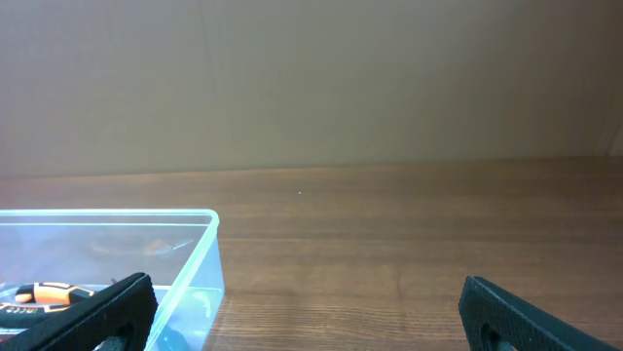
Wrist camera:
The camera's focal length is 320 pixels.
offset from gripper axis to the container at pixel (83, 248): left 25 centimetres, down 15 centimetres
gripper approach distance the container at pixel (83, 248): 21 centimetres
